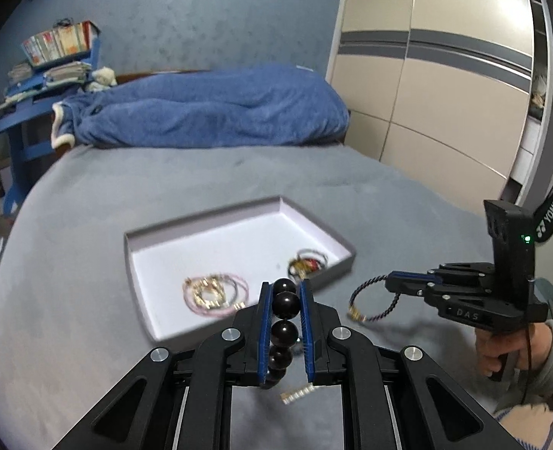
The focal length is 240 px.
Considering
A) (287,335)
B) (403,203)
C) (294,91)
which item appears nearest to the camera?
(287,335)

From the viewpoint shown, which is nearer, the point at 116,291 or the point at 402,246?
the point at 116,291

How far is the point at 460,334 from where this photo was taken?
0.764 ft

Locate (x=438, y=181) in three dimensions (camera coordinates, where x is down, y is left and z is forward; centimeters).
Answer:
(-27.0, -96.8, 115.6)

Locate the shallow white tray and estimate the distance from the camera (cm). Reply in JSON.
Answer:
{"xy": [245, 213], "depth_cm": 40.9}

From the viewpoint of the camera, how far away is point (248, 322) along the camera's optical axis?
85 millimetres

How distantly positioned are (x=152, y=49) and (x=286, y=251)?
1724 millimetres

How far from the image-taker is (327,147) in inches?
40.89

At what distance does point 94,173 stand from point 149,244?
440mm

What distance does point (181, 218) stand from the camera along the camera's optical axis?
340mm

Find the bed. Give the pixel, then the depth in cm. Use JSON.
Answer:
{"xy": [196, 177], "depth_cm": 56.5}

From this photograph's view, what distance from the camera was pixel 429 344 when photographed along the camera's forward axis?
0.22m

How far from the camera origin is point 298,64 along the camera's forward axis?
5.457 feet

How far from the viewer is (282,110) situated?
985 millimetres

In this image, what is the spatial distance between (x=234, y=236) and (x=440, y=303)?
303mm

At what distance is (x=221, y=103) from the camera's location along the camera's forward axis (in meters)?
0.92

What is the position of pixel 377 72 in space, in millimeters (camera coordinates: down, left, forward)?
(-1140, -736, 1362)

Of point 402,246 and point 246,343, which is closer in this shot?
point 246,343

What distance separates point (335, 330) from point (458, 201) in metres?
1.42
